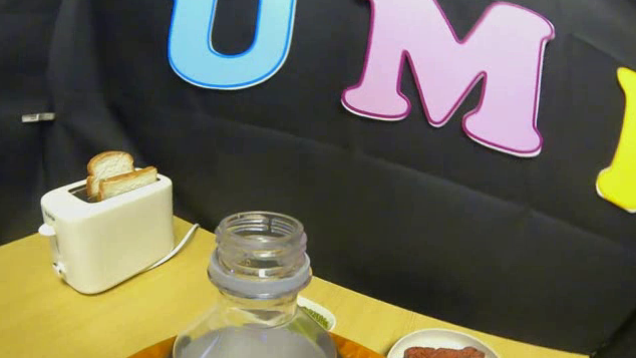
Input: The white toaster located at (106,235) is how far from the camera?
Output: about 39.8 centimeters
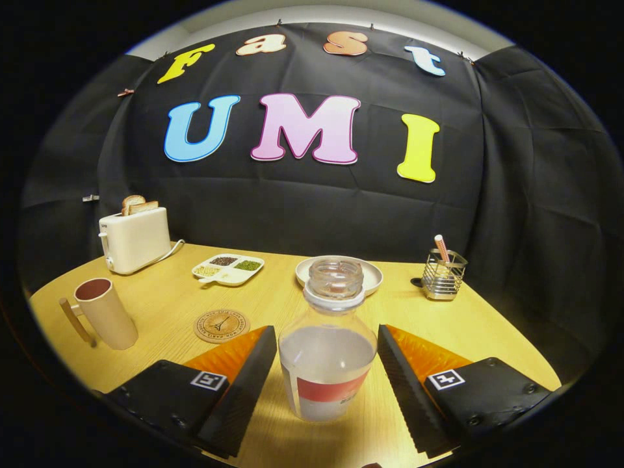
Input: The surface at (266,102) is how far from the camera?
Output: about 59.1 centimeters
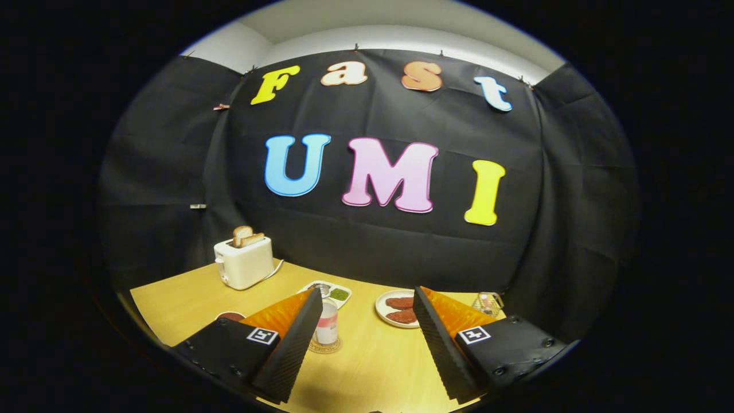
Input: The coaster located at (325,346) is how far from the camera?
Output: about 30.7 centimeters
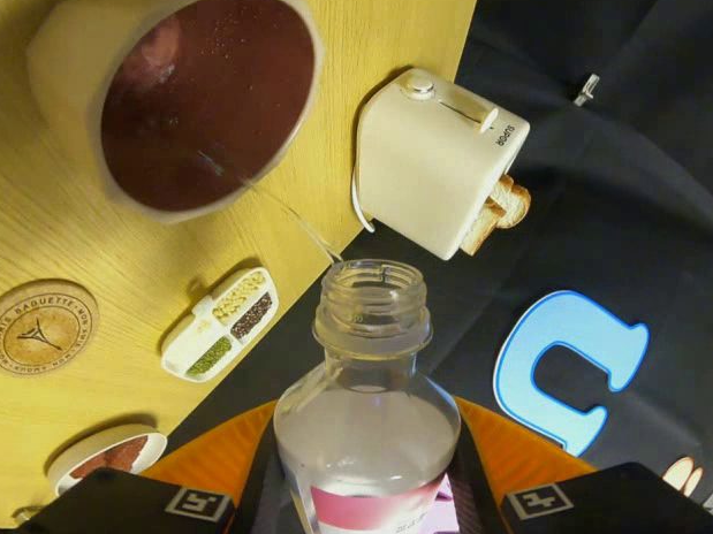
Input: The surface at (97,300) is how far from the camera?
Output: about 23.8 centimeters
